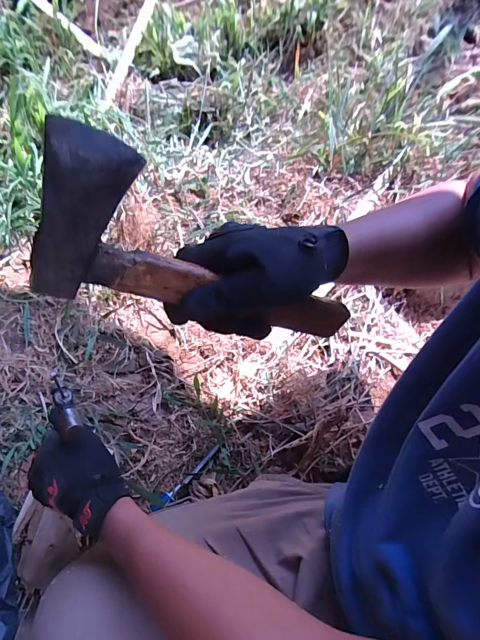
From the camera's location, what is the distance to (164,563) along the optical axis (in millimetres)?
275

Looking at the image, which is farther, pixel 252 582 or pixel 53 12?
pixel 53 12

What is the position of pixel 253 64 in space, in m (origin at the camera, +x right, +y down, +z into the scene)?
(0.006, -0.562, 0.947)

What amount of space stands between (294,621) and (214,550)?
134mm

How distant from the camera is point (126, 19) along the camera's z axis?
110.2cm

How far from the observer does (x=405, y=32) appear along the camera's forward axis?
0.98 m

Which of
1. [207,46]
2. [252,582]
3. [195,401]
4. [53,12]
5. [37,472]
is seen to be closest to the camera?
[252,582]

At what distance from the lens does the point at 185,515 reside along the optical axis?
1.326 feet

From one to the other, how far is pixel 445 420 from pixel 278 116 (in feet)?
2.68

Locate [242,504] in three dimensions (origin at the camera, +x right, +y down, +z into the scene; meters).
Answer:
(-0.002, 0.240, 0.419)

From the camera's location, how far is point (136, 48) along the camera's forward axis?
981 millimetres

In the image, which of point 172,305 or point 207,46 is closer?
point 172,305

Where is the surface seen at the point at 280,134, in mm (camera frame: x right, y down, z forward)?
(63, -366, 845)

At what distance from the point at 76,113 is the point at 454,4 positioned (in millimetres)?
889

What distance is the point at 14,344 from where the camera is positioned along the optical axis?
552 mm

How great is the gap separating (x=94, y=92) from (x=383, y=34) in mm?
675

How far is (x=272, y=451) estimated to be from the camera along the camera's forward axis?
560mm

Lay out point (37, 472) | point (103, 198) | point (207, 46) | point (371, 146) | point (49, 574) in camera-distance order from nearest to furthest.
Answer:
point (103, 198)
point (37, 472)
point (49, 574)
point (371, 146)
point (207, 46)

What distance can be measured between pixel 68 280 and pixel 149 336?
0.35 meters

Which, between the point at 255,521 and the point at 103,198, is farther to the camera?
the point at 255,521

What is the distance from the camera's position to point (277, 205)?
28.32 inches

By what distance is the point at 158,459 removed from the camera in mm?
518

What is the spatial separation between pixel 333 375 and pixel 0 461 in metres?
0.55
